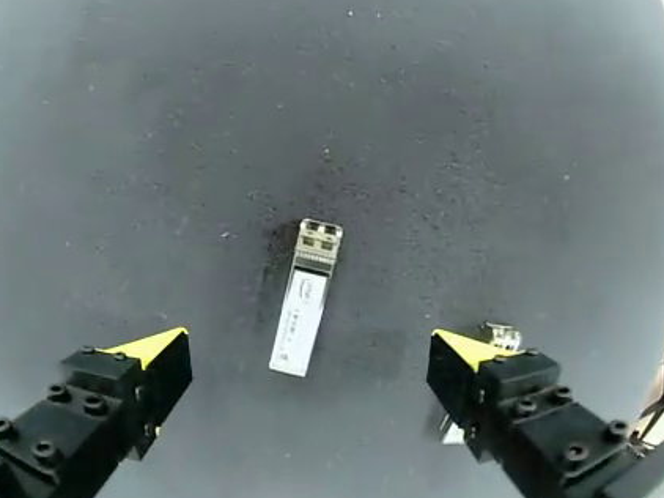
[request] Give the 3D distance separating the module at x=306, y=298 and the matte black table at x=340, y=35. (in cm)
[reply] 10.2 centimetres.
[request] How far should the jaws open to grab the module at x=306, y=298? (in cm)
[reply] 1.4 centimetres.
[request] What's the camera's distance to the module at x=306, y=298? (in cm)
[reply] 11.3 centimetres.
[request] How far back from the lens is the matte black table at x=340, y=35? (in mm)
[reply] 119 millimetres.
